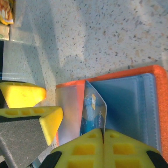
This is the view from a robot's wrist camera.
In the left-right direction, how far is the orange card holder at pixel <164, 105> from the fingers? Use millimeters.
37 millimeters to the right
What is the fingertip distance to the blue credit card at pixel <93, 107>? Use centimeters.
2.9 centimeters
